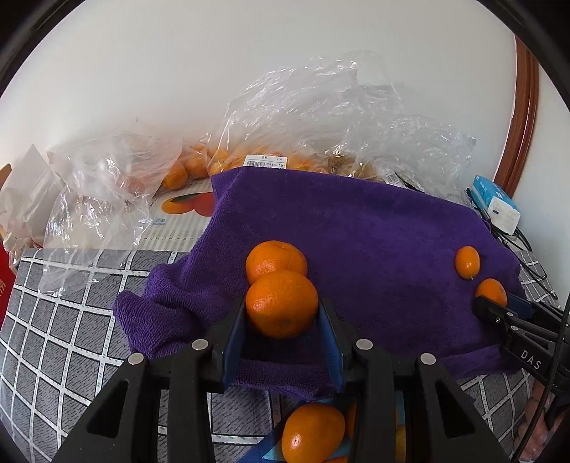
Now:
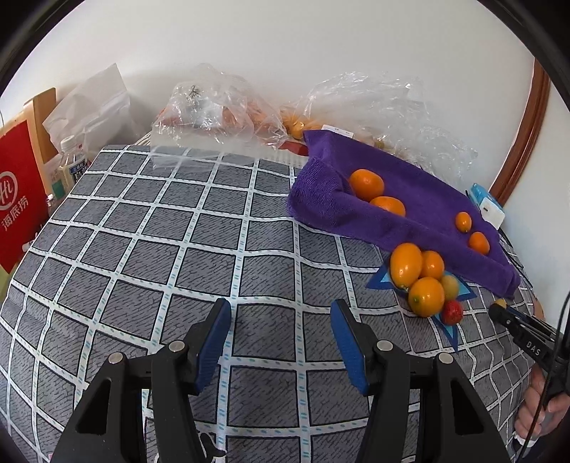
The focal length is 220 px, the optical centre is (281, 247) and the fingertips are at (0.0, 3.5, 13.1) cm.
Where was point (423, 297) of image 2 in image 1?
out of view
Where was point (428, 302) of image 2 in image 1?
out of view
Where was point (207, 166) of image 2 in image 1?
[85, 276]
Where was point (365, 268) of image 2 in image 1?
[241, 437]
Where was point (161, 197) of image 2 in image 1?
[51, 327]
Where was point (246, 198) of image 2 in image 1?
[107, 329]
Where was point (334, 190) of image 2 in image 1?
[156, 348]
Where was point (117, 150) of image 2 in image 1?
[29, 258]
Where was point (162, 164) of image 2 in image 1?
[53, 279]
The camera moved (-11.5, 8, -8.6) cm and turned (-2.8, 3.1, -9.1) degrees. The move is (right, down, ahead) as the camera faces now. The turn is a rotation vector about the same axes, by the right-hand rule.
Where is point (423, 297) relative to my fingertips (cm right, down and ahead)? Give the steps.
Same point in image 1: out of view, so can't triangulate
Depth by eye ≈ 14.3 cm
Right of the camera ≈ 11.1 cm
Down from the camera ≈ 4.0 cm
From the fingertips = (right, down, depth) - fingertips = (11.1, 4.0, 14.3) - (0.0, 3.5, 13.1) = (11.1, 0.5, 1.2) cm
Would the fingertips close on that exact spot? no
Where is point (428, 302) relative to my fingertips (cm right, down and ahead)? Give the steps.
Same point in image 1: out of view, so can't triangulate
Depth by eye ≈ 14.0 cm
Right of the camera ≈ 11.5 cm
Down from the camera ≈ 4.3 cm
From the fingertips = (right, down, depth) - fingertips = (11.5, 4.3, 14.0) - (0.0, 3.5, 13.1) = (11.5, 0.8, 0.9) cm
Would the fingertips close on that exact spot? no
